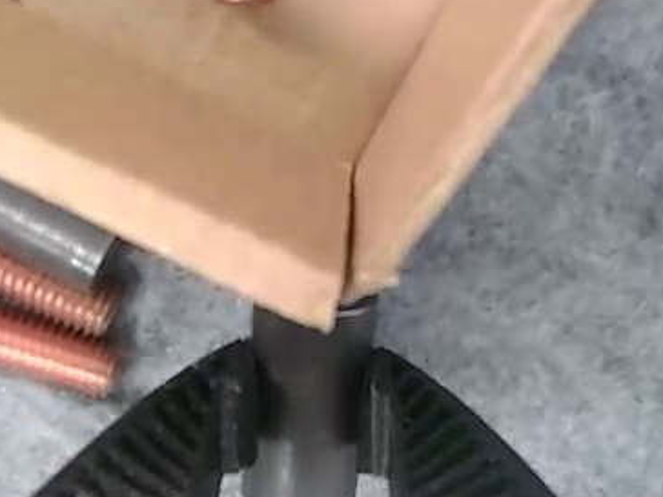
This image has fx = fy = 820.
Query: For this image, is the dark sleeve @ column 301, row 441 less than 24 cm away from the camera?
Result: yep
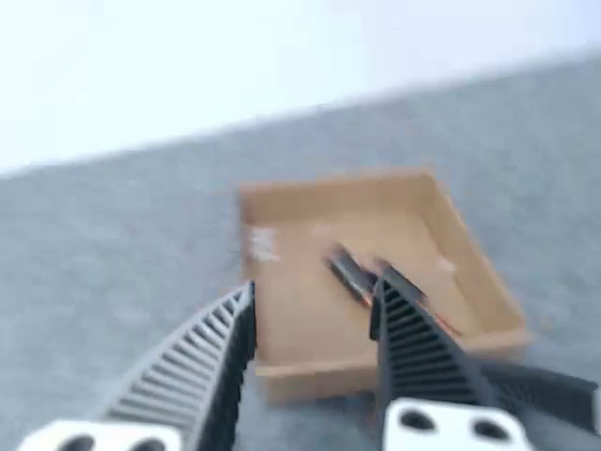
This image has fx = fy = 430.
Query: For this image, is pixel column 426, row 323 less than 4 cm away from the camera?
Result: nope
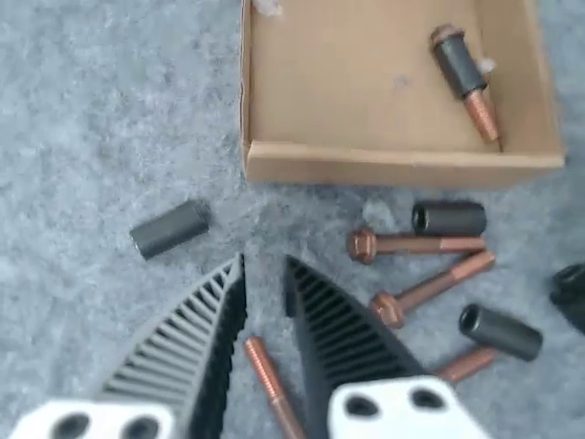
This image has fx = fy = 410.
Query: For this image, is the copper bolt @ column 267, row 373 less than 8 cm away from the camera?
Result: nope
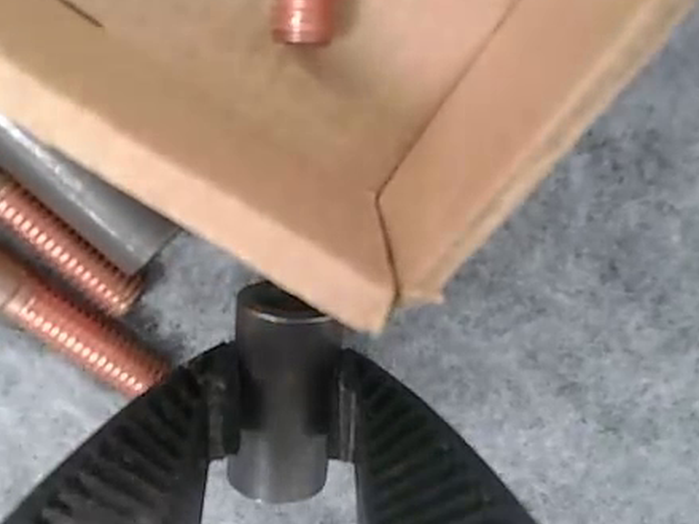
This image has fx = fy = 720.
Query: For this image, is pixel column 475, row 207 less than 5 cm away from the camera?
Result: nope
